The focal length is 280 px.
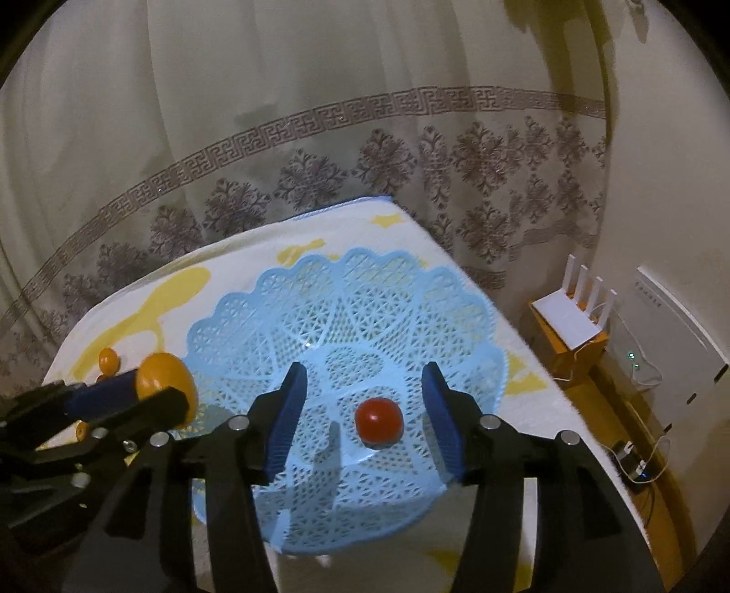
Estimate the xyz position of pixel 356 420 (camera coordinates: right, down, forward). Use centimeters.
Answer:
(-0.3, 6.9, 14.9)

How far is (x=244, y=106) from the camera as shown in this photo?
1.245 feet

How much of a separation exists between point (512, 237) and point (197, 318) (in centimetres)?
71.7

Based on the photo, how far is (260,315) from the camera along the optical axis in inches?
9.03

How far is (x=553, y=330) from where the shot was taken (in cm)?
70.8

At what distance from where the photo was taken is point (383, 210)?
1.339ft

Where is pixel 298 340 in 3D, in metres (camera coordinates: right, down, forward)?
(-0.053, 0.034, 0.232)

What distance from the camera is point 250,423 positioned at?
0.248 feet

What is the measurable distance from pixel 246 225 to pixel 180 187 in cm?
16.4

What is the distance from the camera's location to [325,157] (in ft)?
1.555

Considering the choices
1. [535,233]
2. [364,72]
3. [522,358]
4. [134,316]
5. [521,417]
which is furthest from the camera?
[535,233]

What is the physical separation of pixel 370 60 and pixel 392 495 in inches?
23.05

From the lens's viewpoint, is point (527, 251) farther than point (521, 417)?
Yes

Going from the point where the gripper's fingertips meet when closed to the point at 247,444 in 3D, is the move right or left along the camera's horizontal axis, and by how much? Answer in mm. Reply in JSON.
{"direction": "left", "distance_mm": 35}

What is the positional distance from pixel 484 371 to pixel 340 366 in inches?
4.36

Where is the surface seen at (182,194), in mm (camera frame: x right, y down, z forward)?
(-352, -206, 443)

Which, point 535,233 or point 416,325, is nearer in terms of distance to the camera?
point 416,325

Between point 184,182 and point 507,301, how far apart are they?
88.9 cm

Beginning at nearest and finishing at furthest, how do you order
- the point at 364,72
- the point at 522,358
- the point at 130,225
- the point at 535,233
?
the point at 522,358 → the point at 364,72 → the point at 130,225 → the point at 535,233

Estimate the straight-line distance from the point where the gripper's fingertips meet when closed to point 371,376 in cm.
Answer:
6.7

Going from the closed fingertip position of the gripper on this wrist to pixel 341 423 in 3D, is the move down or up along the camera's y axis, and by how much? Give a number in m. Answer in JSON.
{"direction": "down", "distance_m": 0.043}

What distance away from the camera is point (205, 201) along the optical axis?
1.510 feet

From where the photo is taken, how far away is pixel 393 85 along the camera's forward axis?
40.1 cm

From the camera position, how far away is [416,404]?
16.6 centimetres

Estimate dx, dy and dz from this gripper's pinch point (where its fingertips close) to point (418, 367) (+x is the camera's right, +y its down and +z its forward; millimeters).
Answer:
(37, 10, 56)

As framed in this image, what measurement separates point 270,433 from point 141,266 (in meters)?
0.628
